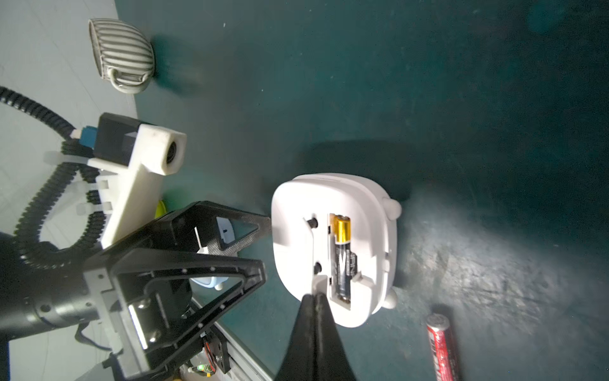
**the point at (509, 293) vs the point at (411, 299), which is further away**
The point at (411, 299)

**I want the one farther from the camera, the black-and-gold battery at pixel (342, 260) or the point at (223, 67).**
The point at (223, 67)

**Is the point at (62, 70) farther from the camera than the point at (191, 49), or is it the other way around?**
The point at (62, 70)

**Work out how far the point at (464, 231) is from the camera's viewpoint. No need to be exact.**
5 inches

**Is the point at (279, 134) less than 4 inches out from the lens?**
Nope

